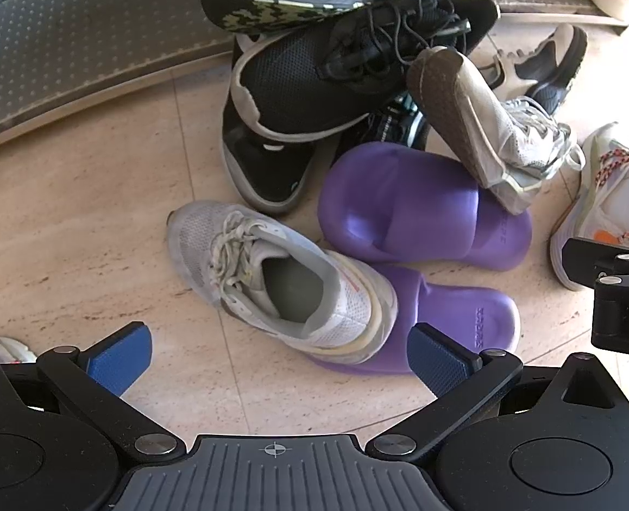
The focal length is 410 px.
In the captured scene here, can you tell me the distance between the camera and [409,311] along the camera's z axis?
1.191ft

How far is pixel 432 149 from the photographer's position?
0.405 metres

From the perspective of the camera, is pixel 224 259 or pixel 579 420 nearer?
pixel 579 420

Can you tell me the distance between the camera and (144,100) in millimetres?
439

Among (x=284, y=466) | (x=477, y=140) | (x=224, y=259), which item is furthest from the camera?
(x=224, y=259)

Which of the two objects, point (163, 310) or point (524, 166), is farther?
point (163, 310)

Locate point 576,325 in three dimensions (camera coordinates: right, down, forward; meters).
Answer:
(0.310, 0.083, 0.404)

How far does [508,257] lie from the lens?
380 mm

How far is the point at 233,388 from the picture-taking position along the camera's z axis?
15.46 inches

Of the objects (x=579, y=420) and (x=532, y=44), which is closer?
(x=579, y=420)

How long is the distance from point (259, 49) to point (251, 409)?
1.090 ft

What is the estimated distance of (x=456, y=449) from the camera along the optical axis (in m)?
0.063

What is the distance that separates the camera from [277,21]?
0.266m

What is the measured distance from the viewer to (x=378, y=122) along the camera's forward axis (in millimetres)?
371

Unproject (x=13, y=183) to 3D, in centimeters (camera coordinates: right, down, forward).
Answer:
(-38.2, -9.0, 41.3)

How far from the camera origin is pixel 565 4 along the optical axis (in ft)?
1.536

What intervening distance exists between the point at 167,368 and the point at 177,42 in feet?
1.204

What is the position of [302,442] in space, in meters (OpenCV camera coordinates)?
(-0.002, 0.031, 0.064)

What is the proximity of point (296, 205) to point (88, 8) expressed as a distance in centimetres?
39.5

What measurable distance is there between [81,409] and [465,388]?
0.079m

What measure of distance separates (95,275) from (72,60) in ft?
0.880

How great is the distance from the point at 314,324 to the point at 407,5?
0.850ft

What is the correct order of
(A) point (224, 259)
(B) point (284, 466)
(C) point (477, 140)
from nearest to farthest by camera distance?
(B) point (284, 466), (C) point (477, 140), (A) point (224, 259)
